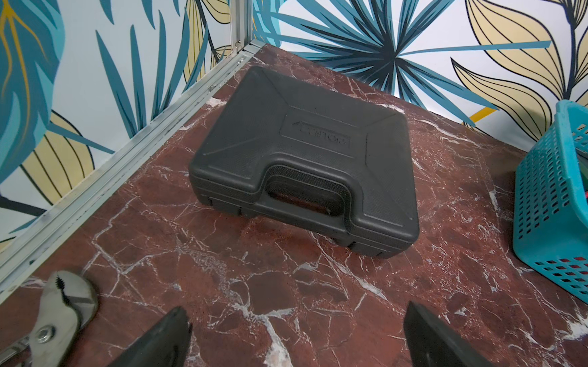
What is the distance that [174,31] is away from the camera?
0.35 meters

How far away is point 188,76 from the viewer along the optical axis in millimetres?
416

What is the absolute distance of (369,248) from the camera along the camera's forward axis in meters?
0.23

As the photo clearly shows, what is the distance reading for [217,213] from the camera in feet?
0.83

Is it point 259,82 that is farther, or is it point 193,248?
point 259,82

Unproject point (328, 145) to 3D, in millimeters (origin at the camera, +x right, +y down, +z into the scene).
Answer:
(39, -39, 250)

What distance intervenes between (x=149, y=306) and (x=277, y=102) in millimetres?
234

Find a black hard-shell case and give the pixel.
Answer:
[303,161]

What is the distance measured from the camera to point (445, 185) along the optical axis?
1.126ft

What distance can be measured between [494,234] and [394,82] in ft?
1.03

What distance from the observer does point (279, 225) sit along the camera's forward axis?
259mm

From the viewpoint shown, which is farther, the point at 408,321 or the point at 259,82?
the point at 259,82

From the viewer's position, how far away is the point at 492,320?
24.3cm

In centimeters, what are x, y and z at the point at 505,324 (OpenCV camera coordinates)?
(23.4, 14.7, 24.2)

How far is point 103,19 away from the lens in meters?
0.25

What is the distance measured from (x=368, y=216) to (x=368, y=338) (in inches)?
4.34

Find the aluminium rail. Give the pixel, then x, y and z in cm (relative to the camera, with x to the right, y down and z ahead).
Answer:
[115,161], at (-24.6, -2.8, 31.6)

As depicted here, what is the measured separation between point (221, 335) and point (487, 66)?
0.55 metres

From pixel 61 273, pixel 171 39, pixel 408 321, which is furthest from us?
pixel 171 39
